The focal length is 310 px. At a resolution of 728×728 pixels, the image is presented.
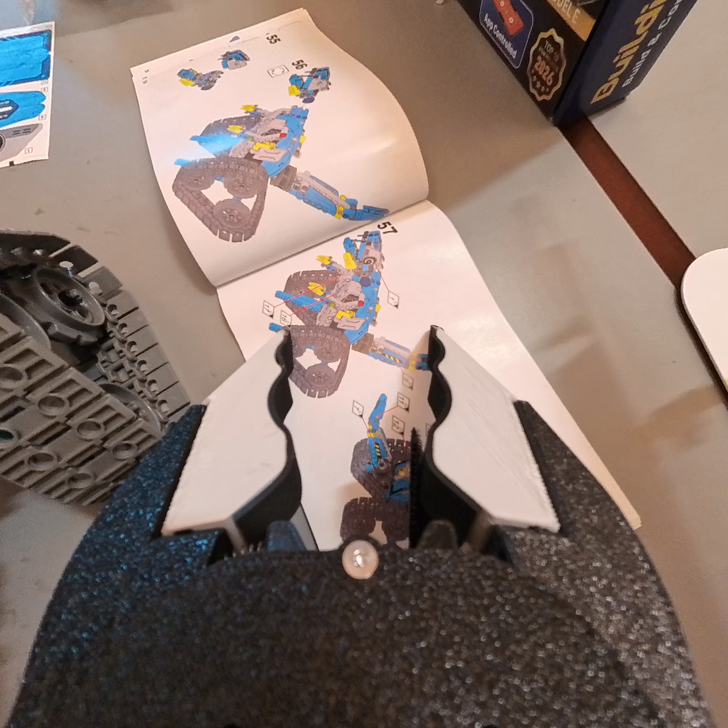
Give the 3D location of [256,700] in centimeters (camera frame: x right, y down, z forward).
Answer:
(-1.3, 4.2, 3.8)

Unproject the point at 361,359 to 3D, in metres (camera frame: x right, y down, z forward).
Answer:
(-0.001, -0.002, 0.145)

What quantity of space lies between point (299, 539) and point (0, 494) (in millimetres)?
174

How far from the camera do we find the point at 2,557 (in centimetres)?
13.1

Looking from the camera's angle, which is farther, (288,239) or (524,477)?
(288,239)

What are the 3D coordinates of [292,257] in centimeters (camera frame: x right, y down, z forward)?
(-3.8, -5.7, 16.4)

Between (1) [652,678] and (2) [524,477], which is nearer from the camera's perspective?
(1) [652,678]

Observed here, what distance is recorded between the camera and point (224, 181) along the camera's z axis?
0.154m

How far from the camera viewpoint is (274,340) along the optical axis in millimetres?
122

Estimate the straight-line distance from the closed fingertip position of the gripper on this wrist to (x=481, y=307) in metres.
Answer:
0.062

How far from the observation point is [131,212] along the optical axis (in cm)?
17.8

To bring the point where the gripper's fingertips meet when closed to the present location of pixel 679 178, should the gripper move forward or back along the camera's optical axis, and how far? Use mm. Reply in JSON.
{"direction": "forward", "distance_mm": 23}

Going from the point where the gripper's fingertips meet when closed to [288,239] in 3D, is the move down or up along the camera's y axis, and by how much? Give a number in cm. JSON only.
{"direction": "up", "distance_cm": 4.9}

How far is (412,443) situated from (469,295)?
80mm

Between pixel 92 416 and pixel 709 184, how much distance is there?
0.316m

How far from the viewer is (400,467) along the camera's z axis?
0.136m

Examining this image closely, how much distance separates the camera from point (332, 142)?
160 mm

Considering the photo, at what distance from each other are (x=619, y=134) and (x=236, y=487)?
0.273 metres

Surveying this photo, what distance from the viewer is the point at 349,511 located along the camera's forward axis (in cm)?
13.2

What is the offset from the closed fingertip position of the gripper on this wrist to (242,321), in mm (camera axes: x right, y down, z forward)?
(-61, -7, 4)

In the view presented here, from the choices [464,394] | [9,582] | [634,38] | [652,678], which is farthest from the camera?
[634,38]

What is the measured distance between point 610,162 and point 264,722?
267 millimetres

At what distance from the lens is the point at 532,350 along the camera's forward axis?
0.151m

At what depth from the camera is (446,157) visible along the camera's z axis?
18.4cm

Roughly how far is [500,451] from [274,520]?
56 millimetres

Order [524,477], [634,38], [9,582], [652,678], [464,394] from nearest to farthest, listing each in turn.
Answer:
[652,678] → [524,477] → [464,394] → [9,582] → [634,38]

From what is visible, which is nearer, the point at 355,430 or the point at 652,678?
the point at 652,678
